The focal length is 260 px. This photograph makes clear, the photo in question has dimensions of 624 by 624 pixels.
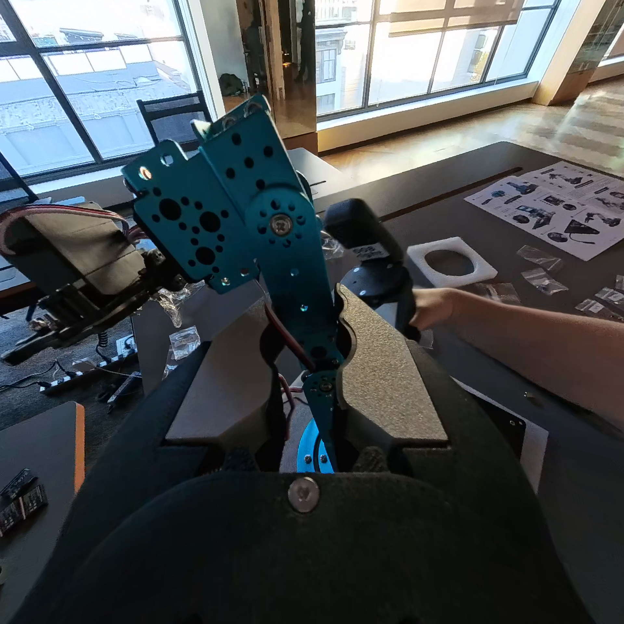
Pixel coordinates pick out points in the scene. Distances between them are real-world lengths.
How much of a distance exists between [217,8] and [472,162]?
97.31 inches

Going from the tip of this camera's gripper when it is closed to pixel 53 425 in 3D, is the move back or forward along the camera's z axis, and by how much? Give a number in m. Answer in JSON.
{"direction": "forward", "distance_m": 0.530}

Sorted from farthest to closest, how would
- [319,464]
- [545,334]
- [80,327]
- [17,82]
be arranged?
[17,82]
[545,334]
[319,464]
[80,327]

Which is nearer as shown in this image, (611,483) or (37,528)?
(611,483)

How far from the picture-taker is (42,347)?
10.3 cm

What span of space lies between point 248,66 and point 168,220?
3.047m

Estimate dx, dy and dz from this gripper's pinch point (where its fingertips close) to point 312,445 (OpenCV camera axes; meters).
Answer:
(0.001, 0.155, 0.124)

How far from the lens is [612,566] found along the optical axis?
23.7 centimetres

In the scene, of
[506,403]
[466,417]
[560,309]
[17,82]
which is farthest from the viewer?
[17,82]

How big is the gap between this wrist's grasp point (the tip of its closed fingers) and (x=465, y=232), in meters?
0.558

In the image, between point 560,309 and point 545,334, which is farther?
point 560,309

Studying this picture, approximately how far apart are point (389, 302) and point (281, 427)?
0.640 feet

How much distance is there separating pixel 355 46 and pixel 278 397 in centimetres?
447.2

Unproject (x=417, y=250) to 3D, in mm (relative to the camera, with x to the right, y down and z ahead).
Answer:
(206, -120, 513)

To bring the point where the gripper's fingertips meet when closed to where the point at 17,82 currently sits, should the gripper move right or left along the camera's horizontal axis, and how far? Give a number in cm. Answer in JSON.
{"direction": "left", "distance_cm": 235.6}

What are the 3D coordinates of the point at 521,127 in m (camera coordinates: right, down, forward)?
(3.206, -2.819, 4.001)

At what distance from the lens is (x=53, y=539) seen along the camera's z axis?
1.751 ft

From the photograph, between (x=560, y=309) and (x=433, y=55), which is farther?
(x=433, y=55)

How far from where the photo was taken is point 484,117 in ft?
14.280

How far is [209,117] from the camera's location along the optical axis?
1945 mm

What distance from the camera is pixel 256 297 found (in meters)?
0.464

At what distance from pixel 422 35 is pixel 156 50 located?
3.261 m

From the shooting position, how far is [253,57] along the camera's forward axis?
2236mm

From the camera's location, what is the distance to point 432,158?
11.091 feet

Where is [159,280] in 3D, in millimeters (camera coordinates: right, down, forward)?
(-71, -15, 122)

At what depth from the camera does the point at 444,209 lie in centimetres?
63.3

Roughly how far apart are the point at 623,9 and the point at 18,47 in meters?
7.674
